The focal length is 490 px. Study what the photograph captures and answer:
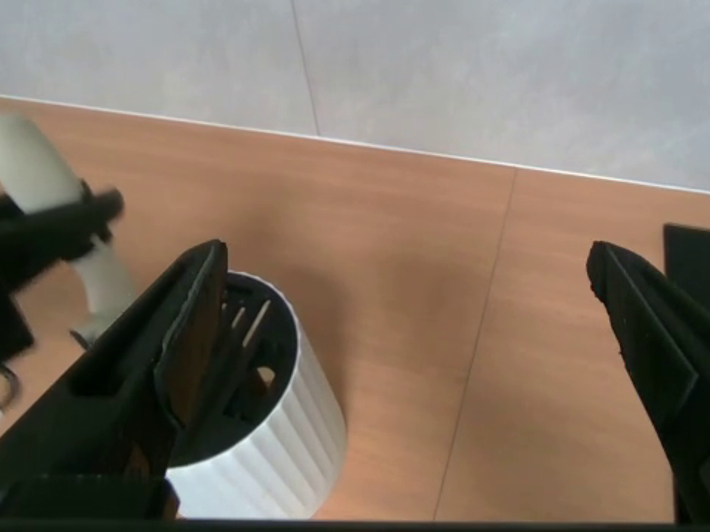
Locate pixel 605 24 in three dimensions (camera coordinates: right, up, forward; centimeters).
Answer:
(26.4, 25.5, 49.5)

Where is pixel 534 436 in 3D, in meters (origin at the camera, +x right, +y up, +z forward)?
(0.169, -0.161, 0.446)

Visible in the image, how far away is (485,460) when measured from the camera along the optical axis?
0.443m

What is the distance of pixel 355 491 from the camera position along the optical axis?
0.438m

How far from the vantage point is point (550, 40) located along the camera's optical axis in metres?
0.529

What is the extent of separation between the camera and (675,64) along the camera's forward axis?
1.626 ft

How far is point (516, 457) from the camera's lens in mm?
439

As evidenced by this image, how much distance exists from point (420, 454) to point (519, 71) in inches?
17.62

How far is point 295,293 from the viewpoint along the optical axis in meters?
0.585

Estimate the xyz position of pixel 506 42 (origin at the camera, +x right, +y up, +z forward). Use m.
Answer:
(0.175, 0.259, 0.550)

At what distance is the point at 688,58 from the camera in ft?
1.595

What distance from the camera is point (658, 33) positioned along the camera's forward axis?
48.1cm

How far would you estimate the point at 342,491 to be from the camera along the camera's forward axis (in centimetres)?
44.0
